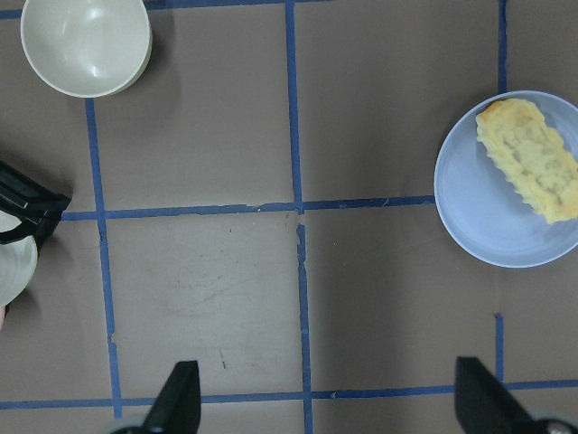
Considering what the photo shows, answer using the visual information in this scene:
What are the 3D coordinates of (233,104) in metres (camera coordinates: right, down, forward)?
(-0.068, -0.135, 0.494)

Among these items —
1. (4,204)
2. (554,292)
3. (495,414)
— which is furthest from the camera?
(554,292)

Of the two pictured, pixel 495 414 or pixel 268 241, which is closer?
pixel 495 414

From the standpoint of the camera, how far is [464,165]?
494 millimetres

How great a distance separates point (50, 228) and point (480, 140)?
50.9cm

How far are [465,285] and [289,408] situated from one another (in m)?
0.269

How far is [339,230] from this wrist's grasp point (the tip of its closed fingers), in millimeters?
353

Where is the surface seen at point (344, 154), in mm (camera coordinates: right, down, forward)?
(63, -77, 498)

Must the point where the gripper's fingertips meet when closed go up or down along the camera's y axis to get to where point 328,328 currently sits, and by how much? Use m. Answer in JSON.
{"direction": "down", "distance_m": 0.079}

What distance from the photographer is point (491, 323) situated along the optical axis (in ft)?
1.698

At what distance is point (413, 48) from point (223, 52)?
0.722 ft

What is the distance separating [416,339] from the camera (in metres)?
0.521

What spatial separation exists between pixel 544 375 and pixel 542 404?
3.8 cm

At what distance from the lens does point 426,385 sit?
1.727 feet

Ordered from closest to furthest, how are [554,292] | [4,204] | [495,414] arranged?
[495,414], [4,204], [554,292]

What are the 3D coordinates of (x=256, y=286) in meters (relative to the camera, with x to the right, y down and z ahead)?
(-0.044, 0.083, 0.517)

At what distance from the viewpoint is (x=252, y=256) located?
0.513 metres

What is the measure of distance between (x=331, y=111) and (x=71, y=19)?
314mm

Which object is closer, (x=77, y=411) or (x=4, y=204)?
(x=4, y=204)

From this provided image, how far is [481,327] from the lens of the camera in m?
0.518

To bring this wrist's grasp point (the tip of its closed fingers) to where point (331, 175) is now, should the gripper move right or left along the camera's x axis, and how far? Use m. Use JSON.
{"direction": "right", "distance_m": 0.036}

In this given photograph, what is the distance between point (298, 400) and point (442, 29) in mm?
480

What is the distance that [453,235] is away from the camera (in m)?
0.477

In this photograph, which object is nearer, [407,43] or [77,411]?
[407,43]

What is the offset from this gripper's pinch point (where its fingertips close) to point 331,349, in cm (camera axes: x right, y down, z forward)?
(3.8, 10.6, 36.3)

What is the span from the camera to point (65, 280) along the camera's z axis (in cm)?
51.8

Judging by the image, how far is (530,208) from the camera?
50.0 centimetres
